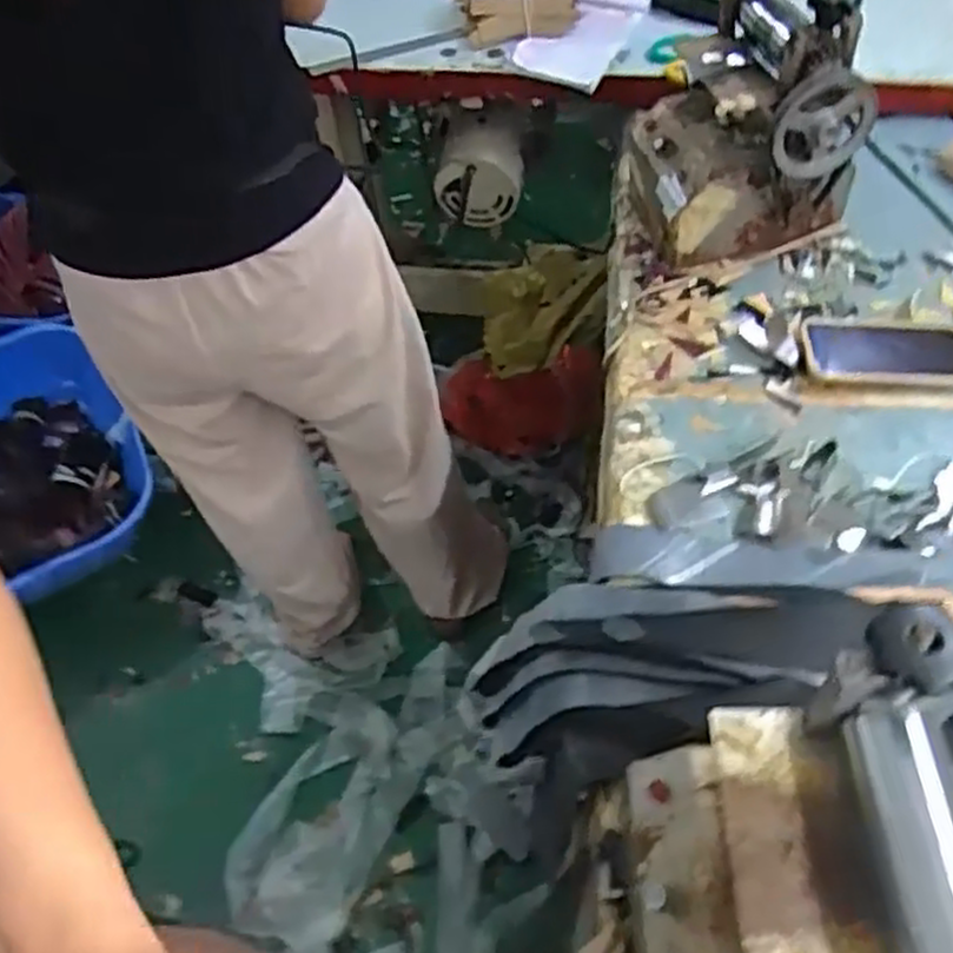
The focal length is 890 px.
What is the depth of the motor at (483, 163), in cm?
138.2
